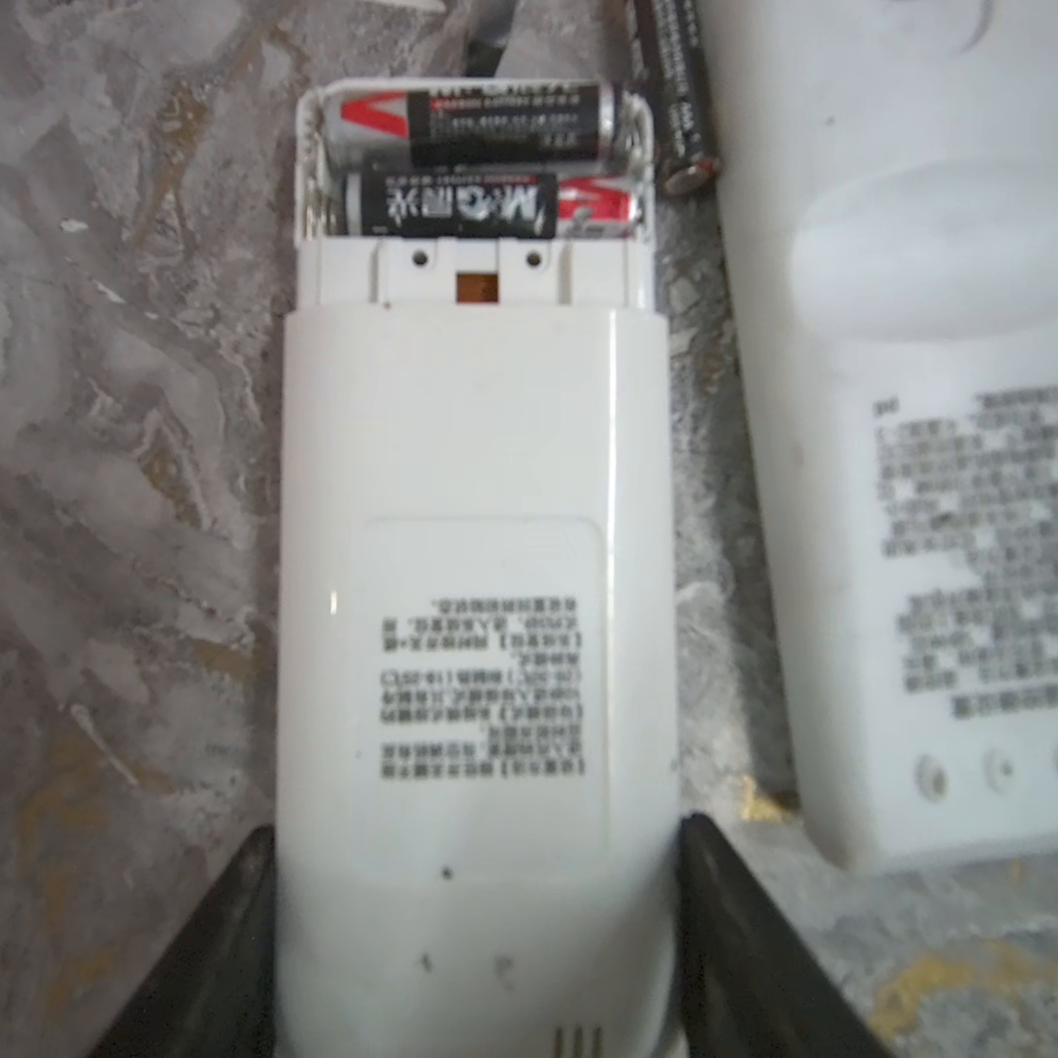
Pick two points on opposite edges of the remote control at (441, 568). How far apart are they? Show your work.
Physical size ≈ 5.2 cm
Opposite edges: (281, 568), (674, 568)
Size in the image = 674 − 281 = 393 px
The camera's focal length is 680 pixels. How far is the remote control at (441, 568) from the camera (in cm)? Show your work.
Depth = focal length × physical size / size in the image = 680 × 5.2 / 393 = 9.0 cm
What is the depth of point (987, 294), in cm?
8.7
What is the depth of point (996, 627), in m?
0.09
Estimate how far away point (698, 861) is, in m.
0.08
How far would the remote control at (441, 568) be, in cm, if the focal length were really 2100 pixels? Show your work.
Depth = focal length × physical size / size in the image = 2100 × 5.2 / 393 = 27.8 cm
